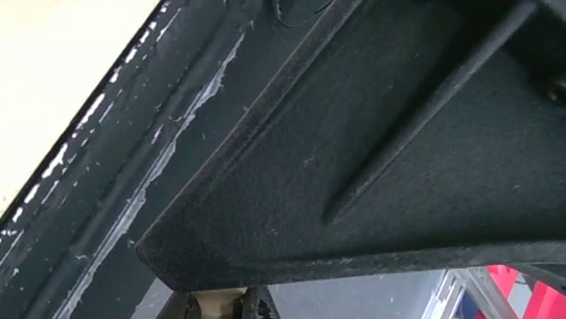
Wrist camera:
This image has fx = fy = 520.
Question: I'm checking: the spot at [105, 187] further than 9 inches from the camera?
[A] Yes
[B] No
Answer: A

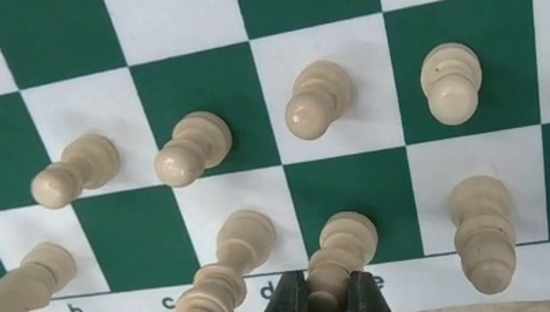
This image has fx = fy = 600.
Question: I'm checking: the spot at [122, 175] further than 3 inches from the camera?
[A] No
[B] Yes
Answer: B

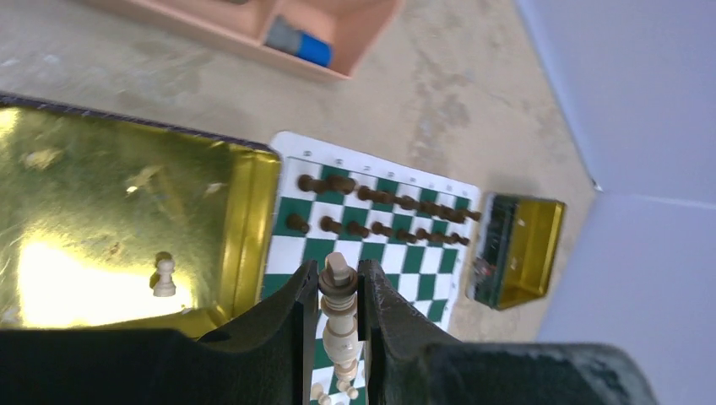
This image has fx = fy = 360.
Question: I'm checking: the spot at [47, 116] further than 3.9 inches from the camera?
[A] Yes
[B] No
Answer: A

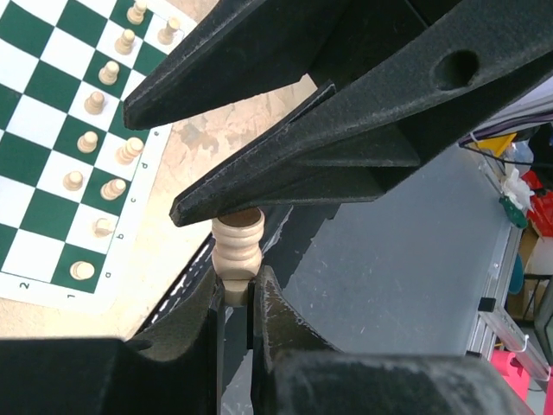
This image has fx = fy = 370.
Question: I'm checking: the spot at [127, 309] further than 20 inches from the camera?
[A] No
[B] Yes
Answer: A

